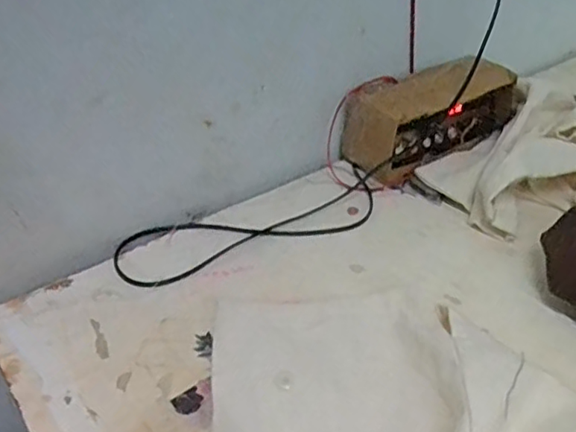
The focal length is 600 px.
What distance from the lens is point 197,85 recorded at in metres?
0.515

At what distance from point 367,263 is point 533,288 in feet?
0.440

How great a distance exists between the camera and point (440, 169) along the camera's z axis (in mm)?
600

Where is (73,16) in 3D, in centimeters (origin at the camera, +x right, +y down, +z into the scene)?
(-14.9, -13.9, 41.8)

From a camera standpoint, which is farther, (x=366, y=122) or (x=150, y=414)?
(x=366, y=122)

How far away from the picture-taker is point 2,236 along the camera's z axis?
0.467 m

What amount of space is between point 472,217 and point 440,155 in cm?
10.1

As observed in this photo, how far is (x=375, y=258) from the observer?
20.26 inches

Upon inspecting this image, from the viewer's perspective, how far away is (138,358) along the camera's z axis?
43.4 cm

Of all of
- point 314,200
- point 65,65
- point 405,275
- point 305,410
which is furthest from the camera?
point 314,200

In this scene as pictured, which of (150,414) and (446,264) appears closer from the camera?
(150,414)

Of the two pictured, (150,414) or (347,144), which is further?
(347,144)

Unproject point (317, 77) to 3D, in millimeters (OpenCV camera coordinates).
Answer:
(28, -131, 570)

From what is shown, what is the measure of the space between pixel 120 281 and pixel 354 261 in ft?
0.642

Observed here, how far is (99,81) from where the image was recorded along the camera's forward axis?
1.502 feet

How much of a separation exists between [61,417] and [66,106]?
0.733 feet

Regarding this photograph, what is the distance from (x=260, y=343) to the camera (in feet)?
1.423

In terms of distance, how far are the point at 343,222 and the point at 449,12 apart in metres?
0.278

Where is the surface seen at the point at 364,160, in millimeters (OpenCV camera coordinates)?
(78, -57, 611)

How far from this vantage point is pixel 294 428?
376 millimetres

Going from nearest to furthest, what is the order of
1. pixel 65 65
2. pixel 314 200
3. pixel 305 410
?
pixel 305 410 < pixel 65 65 < pixel 314 200

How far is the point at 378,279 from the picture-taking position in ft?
1.620

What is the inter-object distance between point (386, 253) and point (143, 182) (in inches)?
8.74
